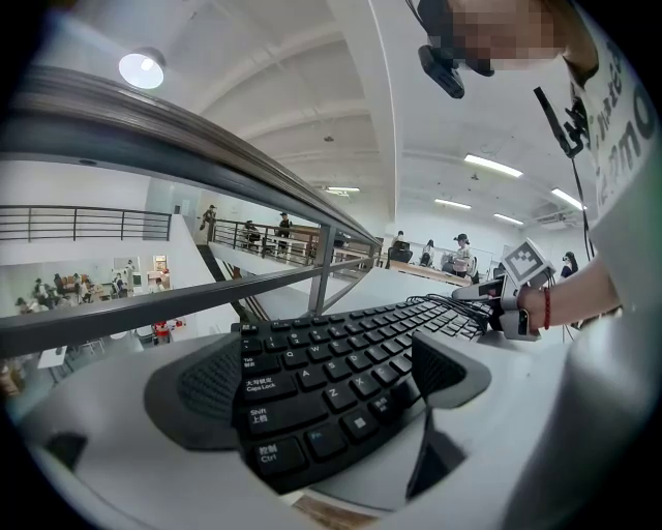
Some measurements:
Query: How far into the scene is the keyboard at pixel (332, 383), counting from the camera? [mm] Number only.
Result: 77
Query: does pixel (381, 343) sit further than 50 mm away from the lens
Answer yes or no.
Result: yes
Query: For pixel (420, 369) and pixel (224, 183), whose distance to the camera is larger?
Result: pixel (224, 183)
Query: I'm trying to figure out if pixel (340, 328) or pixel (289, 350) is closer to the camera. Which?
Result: pixel (289, 350)
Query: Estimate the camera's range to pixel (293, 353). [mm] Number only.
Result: 93
